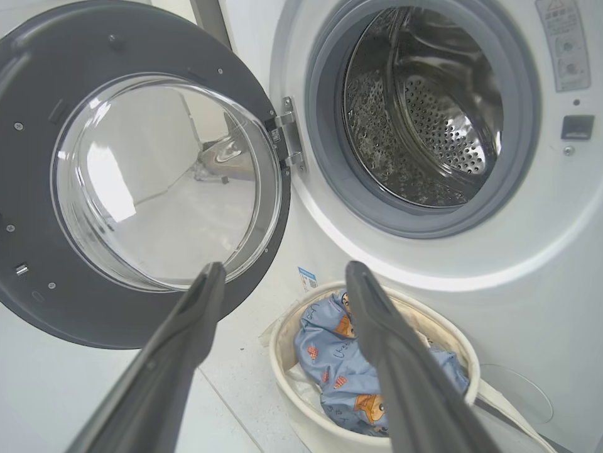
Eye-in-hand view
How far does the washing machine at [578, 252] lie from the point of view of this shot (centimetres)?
Roughly 31.4 cm
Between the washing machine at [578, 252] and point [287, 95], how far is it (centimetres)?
Roughly 45.9 cm
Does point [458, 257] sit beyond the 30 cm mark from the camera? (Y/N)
Y
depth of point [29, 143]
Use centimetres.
Roughly 28.3 cm
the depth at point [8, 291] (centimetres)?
Roughly 30.2 cm
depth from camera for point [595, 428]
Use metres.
Roughly 0.384 m
